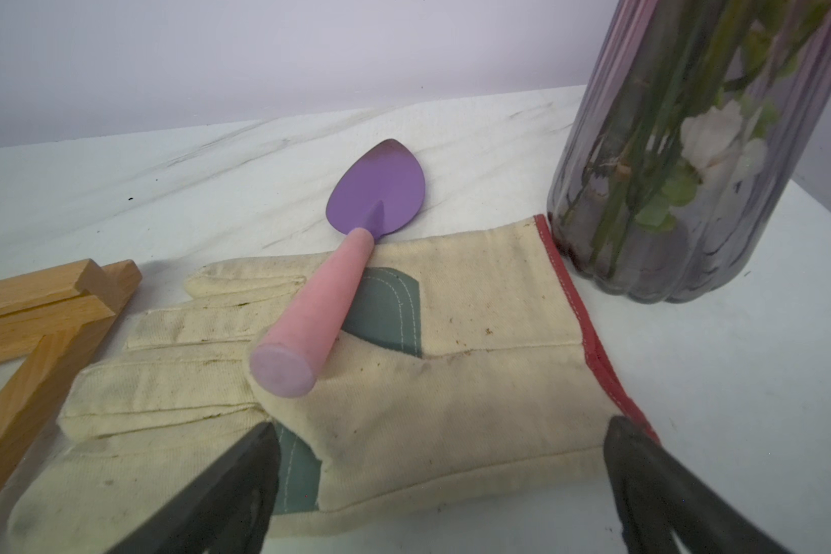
To center the gripper on the soiled glove at [464, 399], go left or right? Answer in a sentence.

I'd say right.

How much do the fingers need to go left or right to get in line with the purple trowel at [377, 196]? No need to be exact. Tell me briefly.

Close to 5 centimetres to the left.

What's the forward offset of the soiled glove at [464, 399] from the fingertips along the tool axis? No need to be exact. Answer in a sentence.

The soiled glove at [464, 399] is 4 centimetres ahead.

